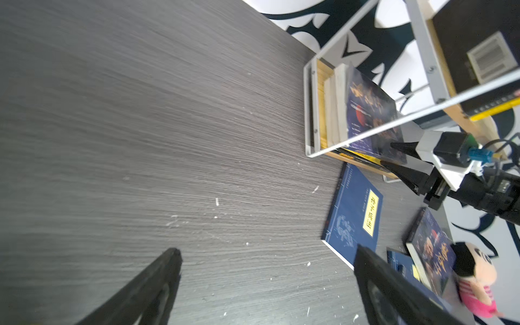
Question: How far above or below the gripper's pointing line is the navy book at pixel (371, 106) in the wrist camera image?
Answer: 0.3 inches up

